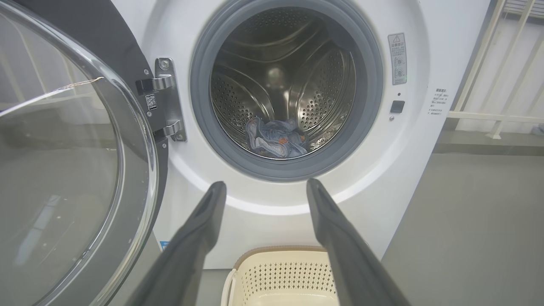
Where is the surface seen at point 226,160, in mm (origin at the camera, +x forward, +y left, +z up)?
(442, 95, 5)

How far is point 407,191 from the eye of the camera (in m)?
0.442

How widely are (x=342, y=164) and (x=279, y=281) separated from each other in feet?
1.183

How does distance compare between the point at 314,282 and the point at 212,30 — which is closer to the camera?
the point at 212,30

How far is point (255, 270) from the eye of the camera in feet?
1.739

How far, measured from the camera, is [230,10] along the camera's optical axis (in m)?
0.319

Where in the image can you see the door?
(64, 170)

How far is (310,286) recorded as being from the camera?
525mm

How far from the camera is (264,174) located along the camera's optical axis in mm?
460

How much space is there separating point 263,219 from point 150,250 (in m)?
0.345

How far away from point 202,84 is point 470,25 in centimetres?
43.2

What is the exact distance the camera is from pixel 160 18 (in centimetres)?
31.2

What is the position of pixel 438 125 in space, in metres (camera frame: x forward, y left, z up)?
(0.363, -0.303, 0.069)

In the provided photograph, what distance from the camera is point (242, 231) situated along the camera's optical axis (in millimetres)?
514

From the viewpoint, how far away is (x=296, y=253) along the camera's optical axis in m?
0.512

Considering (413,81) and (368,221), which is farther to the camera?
(368,221)

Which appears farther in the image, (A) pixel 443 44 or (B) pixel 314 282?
(B) pixel 314 282

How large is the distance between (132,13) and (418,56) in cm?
45.5
